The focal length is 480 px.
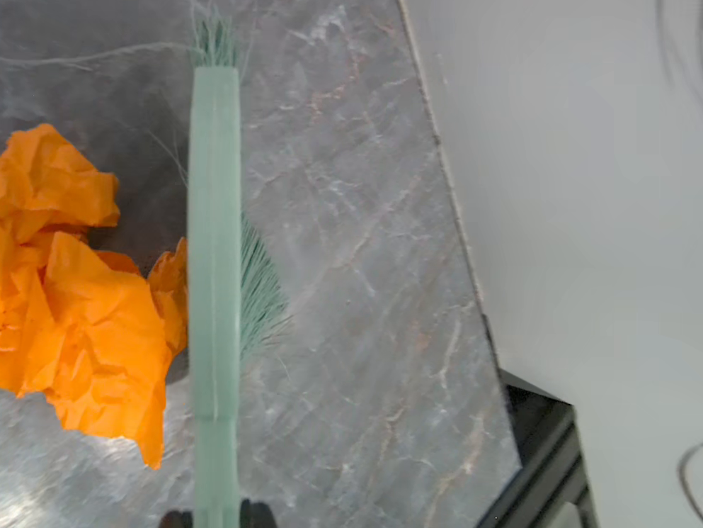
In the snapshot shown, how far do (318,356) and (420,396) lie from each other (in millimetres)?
81

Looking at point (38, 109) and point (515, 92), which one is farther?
point (515, 92)

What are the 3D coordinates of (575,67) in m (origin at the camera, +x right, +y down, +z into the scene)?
(0.109, -0.095, 0.289)

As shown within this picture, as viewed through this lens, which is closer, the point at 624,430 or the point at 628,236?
the point at 628,236

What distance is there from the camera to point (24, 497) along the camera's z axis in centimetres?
14.2

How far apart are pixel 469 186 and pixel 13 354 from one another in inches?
12.04

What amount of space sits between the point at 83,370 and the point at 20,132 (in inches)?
2.84

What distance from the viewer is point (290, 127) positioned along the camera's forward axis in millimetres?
212

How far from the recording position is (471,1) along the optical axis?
0.301 meters

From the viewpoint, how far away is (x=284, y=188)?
21.2 cm

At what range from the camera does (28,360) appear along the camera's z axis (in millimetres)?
121

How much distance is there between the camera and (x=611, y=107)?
28.9cm

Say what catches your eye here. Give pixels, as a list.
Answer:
- slim green hand brush [215,278]

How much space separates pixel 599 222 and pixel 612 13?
0.344 ft

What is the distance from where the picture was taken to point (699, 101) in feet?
0.882

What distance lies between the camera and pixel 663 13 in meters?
0.259

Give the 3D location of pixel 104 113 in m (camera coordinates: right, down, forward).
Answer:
(-0.087, -0.051, 0.153)

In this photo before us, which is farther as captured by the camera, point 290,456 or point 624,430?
point 624,430
